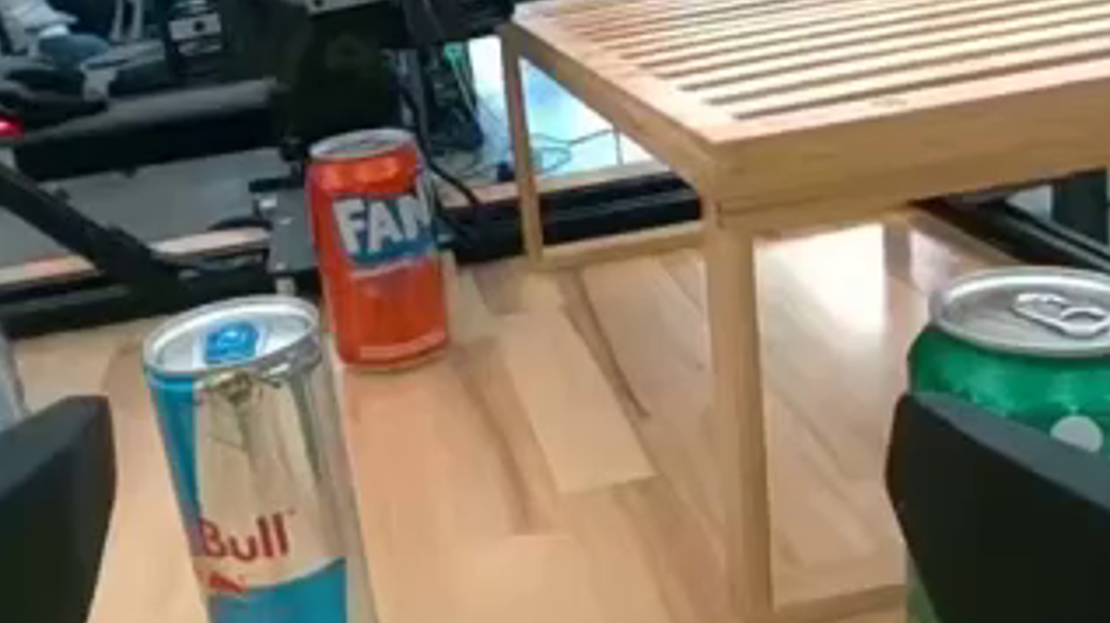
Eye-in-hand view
A gripper closing on the red can located at <365, 187> needs an opening of about 0.061 meters.
The scene depth at the green can located at <1041, 344> is 0.270 meters.
In camera coordinates, the red can located at <365, 187> has a depth of 0.579 meters.
Measured in 3D, the distance from the green can located at <1041, 344> to the red can located at <365, 187> is 0.358 meters.
